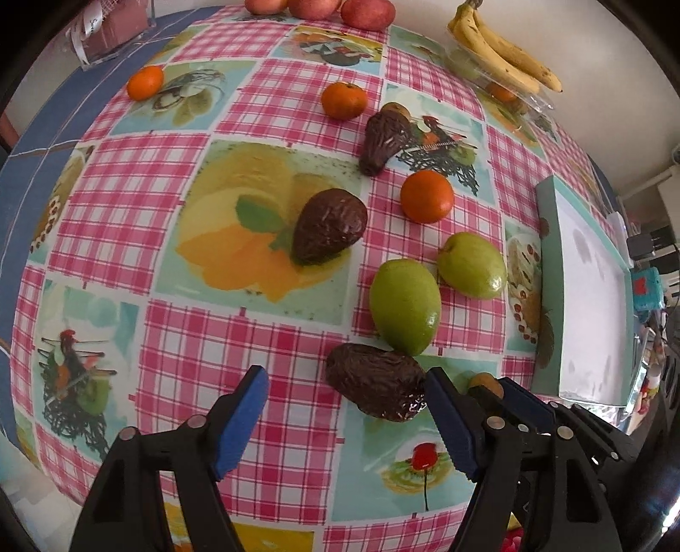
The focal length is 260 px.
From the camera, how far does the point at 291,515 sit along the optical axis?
11.5cm

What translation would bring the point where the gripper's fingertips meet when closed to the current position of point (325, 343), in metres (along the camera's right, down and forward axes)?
(-0.010, -0.010, 0.013)

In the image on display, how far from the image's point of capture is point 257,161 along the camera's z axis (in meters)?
0.153

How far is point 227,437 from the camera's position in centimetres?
6.9

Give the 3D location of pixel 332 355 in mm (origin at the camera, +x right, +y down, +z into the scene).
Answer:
(-6, 29, 132)

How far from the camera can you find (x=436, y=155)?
7.53 inches

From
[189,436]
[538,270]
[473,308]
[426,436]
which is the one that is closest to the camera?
[189,436]

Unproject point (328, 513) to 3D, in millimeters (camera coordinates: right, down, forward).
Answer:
(-10, 132, 121)

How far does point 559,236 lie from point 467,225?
101 mm

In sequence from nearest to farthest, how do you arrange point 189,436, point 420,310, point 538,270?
point 189,436 → point 420,310 → point 538,270

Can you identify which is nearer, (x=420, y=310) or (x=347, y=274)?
(x=420, y=310)

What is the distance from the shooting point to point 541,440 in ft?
0.206

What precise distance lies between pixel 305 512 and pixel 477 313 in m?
0.178

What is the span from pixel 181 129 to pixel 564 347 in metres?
0.388

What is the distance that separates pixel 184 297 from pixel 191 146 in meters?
0.114

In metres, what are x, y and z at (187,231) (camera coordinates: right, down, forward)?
(-0.096, -0.041, 0.135)

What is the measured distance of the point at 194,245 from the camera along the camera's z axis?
0.443 feet

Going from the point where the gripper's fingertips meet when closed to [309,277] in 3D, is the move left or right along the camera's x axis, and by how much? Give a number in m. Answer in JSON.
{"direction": "left", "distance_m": 0.020}

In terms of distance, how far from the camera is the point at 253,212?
0.147m

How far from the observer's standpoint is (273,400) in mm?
131

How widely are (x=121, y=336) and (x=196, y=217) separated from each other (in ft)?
0.291

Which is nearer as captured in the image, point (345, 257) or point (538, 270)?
point (345, 257)

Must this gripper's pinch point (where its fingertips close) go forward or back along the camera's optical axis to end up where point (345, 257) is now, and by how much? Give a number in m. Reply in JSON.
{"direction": "forward", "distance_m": 0.025}

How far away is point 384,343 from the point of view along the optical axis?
0.495 feet

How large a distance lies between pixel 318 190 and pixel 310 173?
0.015 m

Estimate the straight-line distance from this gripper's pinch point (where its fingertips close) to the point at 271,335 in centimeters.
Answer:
4.3

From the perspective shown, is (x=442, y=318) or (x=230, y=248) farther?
(x=442, y=318)
